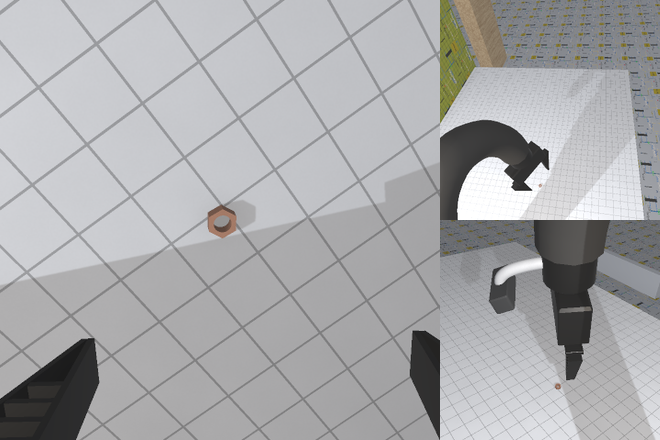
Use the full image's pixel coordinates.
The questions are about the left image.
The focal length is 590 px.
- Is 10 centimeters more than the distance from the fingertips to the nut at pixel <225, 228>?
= Yes.
